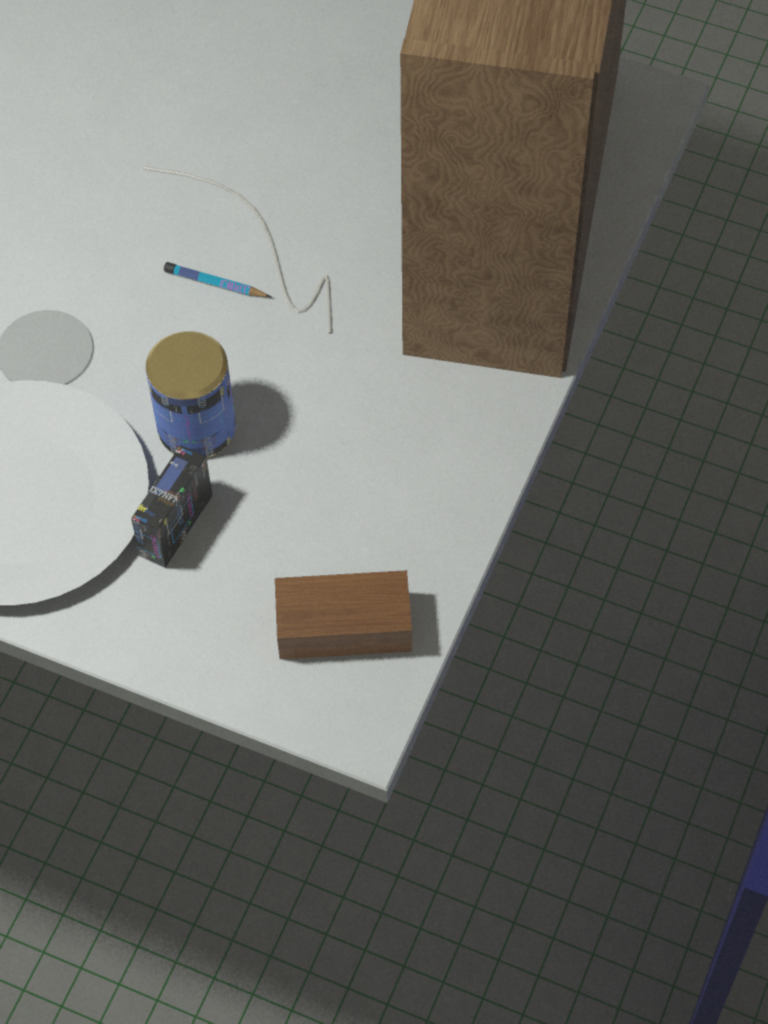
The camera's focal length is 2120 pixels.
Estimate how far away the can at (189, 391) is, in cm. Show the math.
Physical size: about 11.6 cm
Edges: (182, 331), (198, 452)
Size in the image = sqrt((198 - 182)^2 + (452 - 331)^2) = 122 px
Distance = focal length * physical size / size in the image = 2120 * 11.6 / 122 = 201.6 cm
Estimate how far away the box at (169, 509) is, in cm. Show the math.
Physical size: about 10.8 cm
Edges: (140, 555), (204, 456)
Size in the image = sqrt((204 - 140)^2 + (555 - 456)^2) = 118 px
Distance = focal length * physical size / size in the image = 2120 * 10.8 / 118 = 194.0 cm
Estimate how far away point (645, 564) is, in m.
2.896
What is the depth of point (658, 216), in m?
3.198
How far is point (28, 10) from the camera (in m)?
2.269
